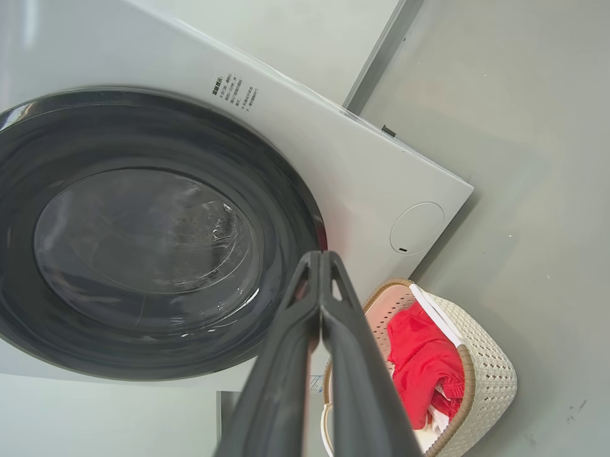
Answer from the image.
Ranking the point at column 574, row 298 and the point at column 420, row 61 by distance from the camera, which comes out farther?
point at column 420, row 61

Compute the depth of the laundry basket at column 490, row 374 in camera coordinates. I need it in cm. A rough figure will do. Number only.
37

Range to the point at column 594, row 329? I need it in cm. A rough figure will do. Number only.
34

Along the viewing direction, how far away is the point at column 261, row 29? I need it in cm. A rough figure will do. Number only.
91

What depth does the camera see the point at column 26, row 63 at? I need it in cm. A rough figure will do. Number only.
34

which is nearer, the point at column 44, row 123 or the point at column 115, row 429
point at column 44, row 123

